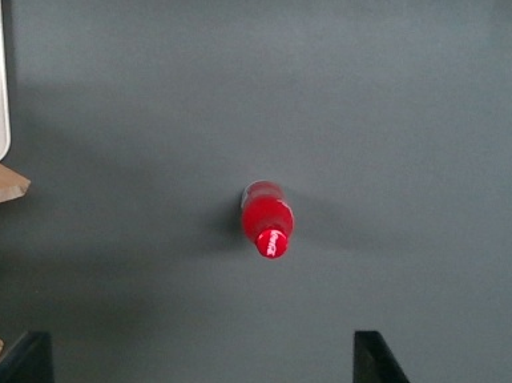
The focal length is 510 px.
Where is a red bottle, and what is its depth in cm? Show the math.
Pixel: (266, 212)
Edge pixels: (242, 219), (293, 219)
Span in the image = 293 - 242 = 51 px
Actual span ≈ 4.8 cm
Depth = focal length · actual span / span in the image = 510 · 4.8 / 51 = 48.0 cm
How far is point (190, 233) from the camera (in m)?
0.63
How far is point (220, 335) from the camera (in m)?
0.65
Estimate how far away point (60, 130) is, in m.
0.61
